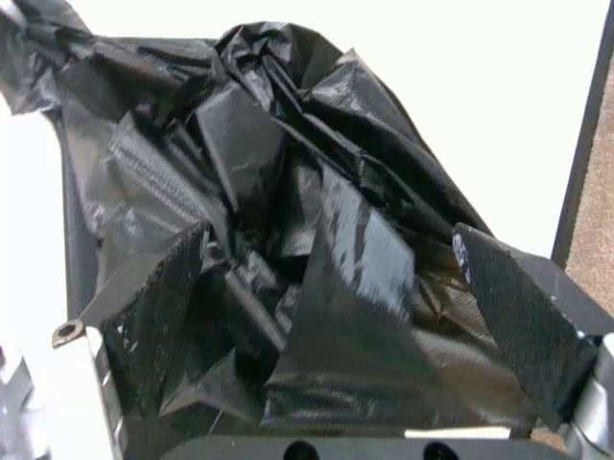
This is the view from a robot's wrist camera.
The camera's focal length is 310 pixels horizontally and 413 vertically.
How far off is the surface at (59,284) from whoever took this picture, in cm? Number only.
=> 21.2
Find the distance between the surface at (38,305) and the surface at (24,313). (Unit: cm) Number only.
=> 0.8
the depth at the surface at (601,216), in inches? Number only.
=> 26.3
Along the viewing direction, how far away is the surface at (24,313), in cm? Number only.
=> 20.3
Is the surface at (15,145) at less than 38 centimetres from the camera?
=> Yep
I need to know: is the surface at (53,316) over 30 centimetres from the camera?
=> Nope
